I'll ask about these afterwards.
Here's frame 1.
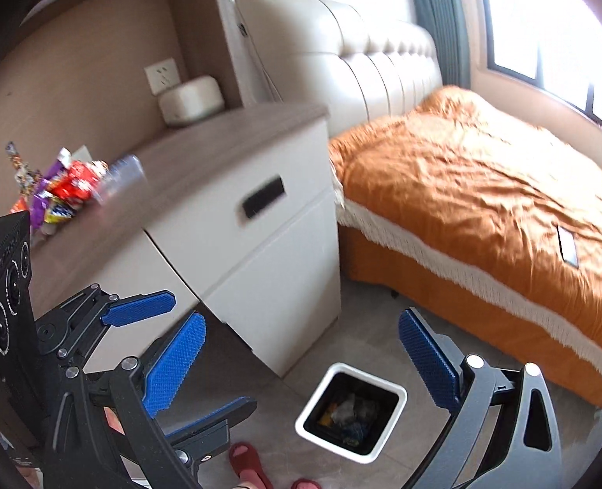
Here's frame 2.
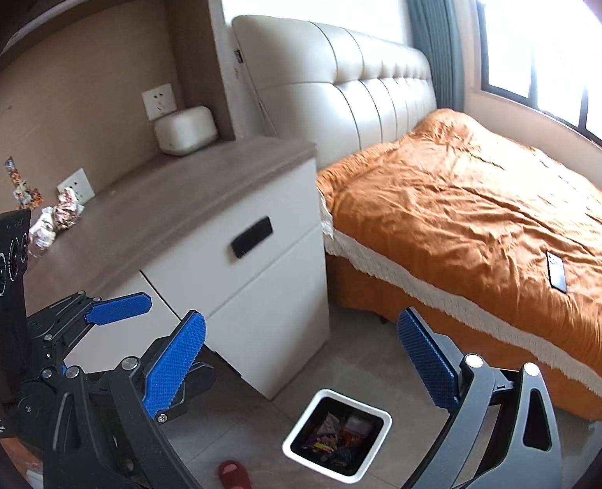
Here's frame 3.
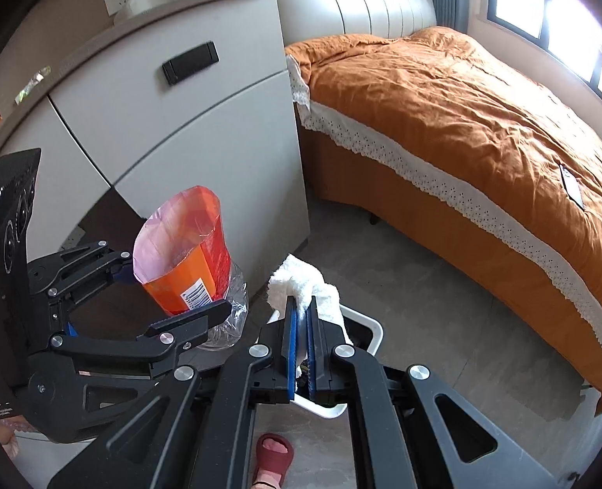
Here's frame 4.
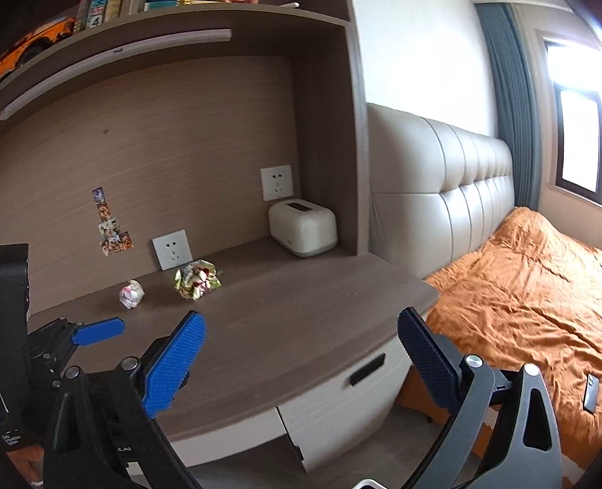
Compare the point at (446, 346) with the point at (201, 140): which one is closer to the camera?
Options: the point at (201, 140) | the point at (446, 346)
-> the point at (446, 346)
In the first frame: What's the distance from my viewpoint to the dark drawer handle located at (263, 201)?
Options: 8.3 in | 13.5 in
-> 13.5 in
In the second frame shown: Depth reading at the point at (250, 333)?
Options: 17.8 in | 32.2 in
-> 17.8 in
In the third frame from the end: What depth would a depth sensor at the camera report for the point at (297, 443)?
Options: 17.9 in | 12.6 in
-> 17.9 in
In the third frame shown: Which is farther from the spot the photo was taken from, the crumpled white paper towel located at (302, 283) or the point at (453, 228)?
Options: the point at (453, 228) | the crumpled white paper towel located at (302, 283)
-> the point at (453, 228)
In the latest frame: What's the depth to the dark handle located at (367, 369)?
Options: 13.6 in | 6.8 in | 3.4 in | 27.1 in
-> 13.6 in
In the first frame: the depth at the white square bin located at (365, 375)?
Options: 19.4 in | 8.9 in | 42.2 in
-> 19.4 in
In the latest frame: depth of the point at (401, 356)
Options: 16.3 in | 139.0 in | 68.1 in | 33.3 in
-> 16.3 in
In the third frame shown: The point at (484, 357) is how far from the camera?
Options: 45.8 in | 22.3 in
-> 22.3 in
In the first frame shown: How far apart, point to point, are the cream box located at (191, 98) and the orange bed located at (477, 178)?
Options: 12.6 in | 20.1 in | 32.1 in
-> 32.1 in
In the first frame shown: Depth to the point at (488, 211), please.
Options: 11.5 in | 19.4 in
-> 19.4 in
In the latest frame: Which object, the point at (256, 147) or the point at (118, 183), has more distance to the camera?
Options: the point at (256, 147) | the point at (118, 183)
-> the point at (256, 147)
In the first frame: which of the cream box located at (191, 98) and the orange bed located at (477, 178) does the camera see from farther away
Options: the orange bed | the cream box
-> the orange bed
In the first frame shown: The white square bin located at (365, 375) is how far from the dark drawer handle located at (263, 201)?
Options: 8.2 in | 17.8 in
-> 17.8 in
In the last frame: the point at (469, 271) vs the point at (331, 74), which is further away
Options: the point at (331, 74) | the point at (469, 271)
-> the point at (469, 271)
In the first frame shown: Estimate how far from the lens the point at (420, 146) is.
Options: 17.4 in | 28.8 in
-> 28.8 in
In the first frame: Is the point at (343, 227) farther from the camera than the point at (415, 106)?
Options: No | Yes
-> No
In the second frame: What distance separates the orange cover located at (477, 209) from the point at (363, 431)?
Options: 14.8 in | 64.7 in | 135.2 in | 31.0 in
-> 31.0 in
